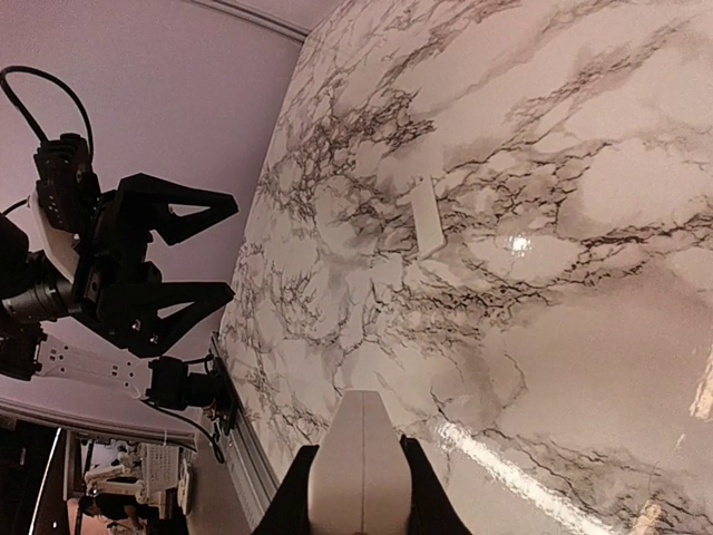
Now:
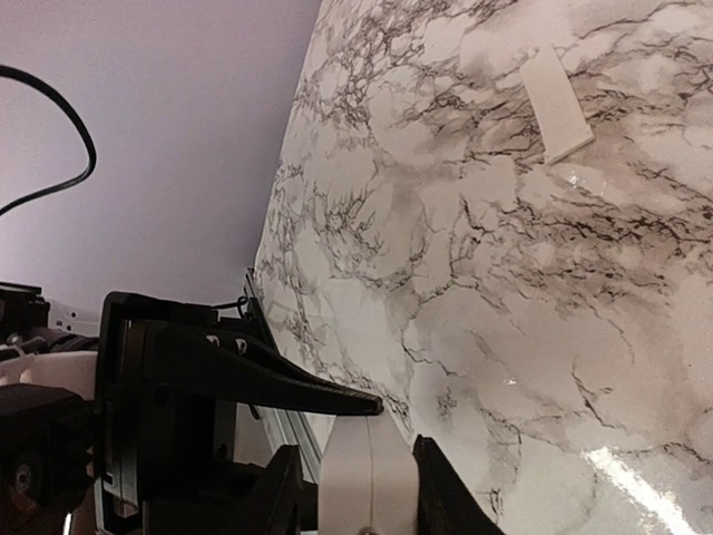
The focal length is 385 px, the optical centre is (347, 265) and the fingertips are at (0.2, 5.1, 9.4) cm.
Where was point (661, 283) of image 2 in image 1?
[476, 333]
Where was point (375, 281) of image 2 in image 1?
[316, 340]
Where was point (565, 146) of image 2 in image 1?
[429, 248]
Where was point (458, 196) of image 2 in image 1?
[369, 280]
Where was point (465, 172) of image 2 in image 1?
[373, 263]
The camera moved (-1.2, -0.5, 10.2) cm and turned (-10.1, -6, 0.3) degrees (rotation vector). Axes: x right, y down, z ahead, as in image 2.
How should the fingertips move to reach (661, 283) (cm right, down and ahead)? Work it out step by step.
Match in image 1: (476, 333)
Lens distortion: too large to triangulate
Estimated depth ≈ 10.1 cm
Right of the camera ≈ 10.7 cm
Down from the camera ≈ 0.6 cm
From the fingertips = (right, down, depth) - fingertips = (10.7, 0.6, 10.1) - (0.2, 5.1, 9.4) = (10.5, -4.5, 0.7) cm
Between the fingers? no
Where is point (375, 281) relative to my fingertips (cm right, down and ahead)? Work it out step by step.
Match in image 1: (316, 340)
Lens distortion: too large to triangulate
Estimated depth ≈ 28.5 cm
Right of the camera = (x - centre x) · depth / focal length = (375 - 347) · 28.5 / 385 = 2.1 cm
Down from the camera = (y - centre y) · depth / focal length = (281 - 265) · 28.5 / 385 = 1.2 cm
From the fingertips = (right, down, depth) - fingertips = (2.1, 1.2, 28.5) - (0.2, 5.1, 9.4) = (1.9, -3.9, 19.1) cm
Between the fingers? no
